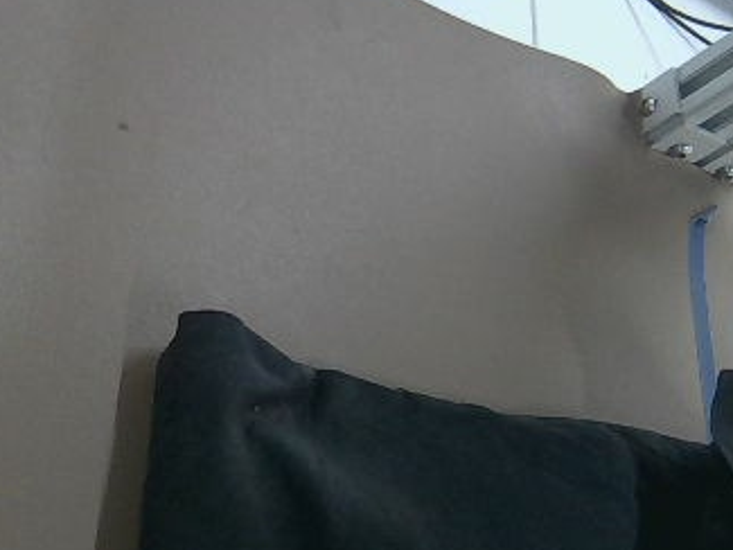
Measured from the camera, pixel <348, 377> is 35.8 centimeters away.
Weighing pixel <490, 305> against pixel <23, 492> for camera distance, the nearer is pixel <23, 492>.
Along the camera's viewing axis, pixel <199, 348> is 31.5 centimeters out.
